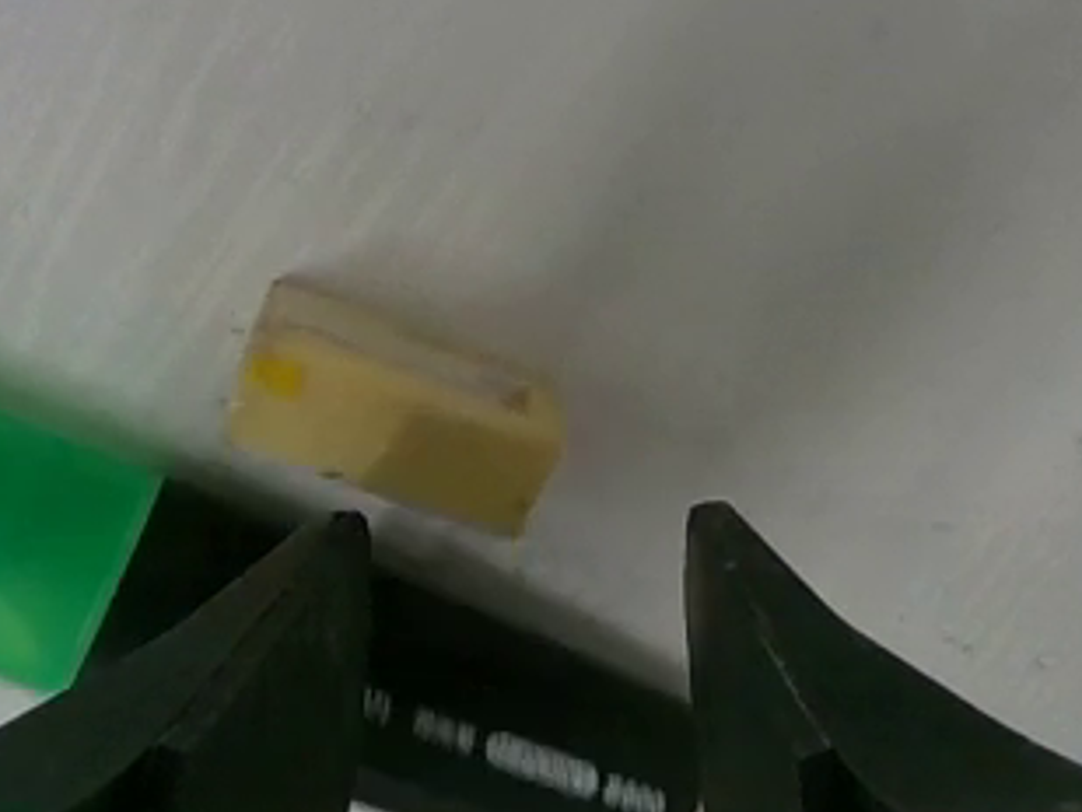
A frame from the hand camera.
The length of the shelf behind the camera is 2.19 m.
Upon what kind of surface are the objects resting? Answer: A light grey, scuffed surface
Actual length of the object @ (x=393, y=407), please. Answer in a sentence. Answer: Lengthwise, the object @ (x=393, y=407) comes in at around 35 millimeters.
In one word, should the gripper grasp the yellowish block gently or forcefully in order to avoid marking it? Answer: Gently
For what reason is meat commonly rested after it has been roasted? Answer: Meat is rested so that it retains more of its juices when it is carved.
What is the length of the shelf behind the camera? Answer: The shelf behind the camera is 2.19 m long.
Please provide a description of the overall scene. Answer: A small, pale yellow rectangular block lies on a light grey surface, with a brighter yellow spot near one end. Two dark gripper fingers extend from the bottom of the view. Between and beside them are a black object with pale lettering and a bright green object at the left edge.
